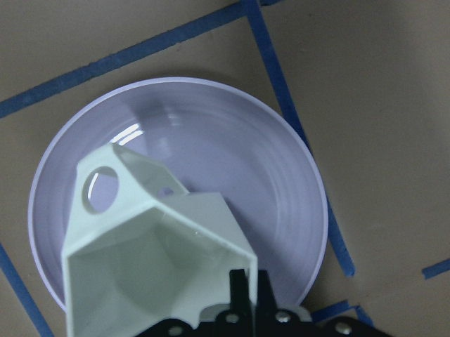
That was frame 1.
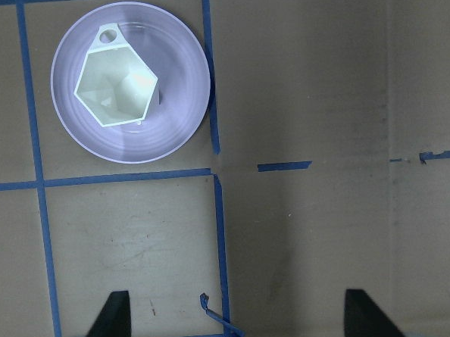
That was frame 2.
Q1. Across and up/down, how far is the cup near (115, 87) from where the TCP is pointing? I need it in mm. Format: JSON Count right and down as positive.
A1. {"right_mm": -136, "down_mm": -129}

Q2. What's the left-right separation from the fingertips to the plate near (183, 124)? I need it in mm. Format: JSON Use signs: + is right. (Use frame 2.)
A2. {"right_mm": -50}

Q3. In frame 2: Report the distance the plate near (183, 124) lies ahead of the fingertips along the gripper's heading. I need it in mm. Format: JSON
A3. {"estimate_mm": 312}

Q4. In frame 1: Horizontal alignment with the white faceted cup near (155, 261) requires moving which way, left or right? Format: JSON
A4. {"estimate": "left"}

